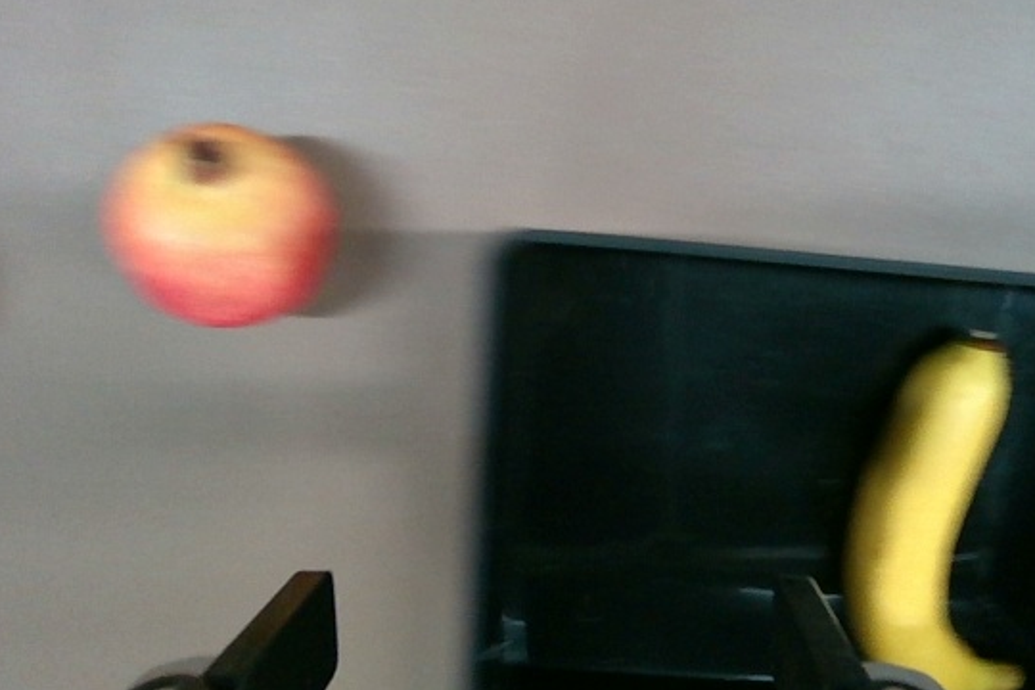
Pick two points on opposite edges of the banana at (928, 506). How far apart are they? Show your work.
Real size ≈ 15.1 cm
Opposite edges: (922, 359), (936, 679)
Apparent size = √((936 - 922)² + (679 - 359)²) = 320 px
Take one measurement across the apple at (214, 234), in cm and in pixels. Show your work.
Real size ≈ 7.5 cm
Opposite edges: (182, 317), (256, 132)
Apparent size = √((256 - 182)² + (317 - 132)²) = 199 px
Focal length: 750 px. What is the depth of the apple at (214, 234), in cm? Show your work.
Distance = focal length × real size / apparent size = 750 × 7.5 / 199 = 28.3 cm
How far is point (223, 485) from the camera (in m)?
0.36
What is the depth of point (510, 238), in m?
0.33
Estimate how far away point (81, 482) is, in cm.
35.8
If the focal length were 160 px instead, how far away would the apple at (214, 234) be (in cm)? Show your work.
Distance = focal length × real size / apparent size = 160 × 7.5 / 199 = 6.0 cm
